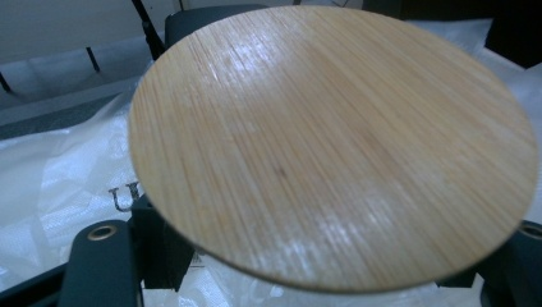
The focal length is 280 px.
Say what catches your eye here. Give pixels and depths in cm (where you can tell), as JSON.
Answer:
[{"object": "round wooden lid", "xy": [331, 140]}, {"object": "bag", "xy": [122, 195], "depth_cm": 17.6}]

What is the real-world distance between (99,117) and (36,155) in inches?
1.48

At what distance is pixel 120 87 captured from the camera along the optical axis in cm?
145.2

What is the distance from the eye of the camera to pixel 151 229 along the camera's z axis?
7.9 cm

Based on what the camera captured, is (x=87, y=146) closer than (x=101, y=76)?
Yes

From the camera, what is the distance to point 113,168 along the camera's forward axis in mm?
177

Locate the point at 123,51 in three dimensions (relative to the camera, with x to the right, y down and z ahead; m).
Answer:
(-0.886, -0.613, 1.665)

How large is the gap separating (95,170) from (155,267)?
0.399 feet

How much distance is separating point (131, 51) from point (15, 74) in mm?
609

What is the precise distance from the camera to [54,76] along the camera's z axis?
1.512m

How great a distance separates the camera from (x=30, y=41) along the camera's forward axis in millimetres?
1158

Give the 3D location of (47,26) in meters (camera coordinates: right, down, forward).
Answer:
(-0.918, -0.525, 1.137)

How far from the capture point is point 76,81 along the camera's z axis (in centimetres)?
148.4

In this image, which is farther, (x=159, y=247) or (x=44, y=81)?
(x=44, y=81)

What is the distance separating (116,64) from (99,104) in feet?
1.077

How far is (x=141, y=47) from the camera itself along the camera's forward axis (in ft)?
5.562

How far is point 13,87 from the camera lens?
1451mm

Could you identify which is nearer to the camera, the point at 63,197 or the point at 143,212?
the point at 143,212
